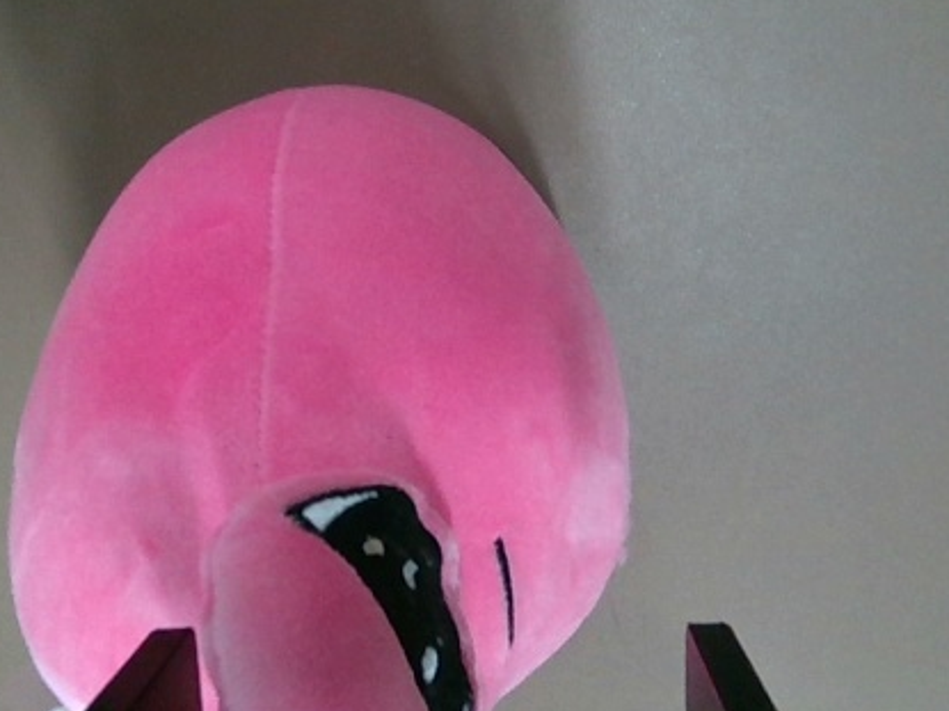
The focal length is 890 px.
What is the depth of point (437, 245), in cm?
18.1
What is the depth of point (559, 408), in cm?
19.1
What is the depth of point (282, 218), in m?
0.17
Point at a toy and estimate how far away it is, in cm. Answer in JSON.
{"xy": [325, 412], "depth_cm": 15.5}
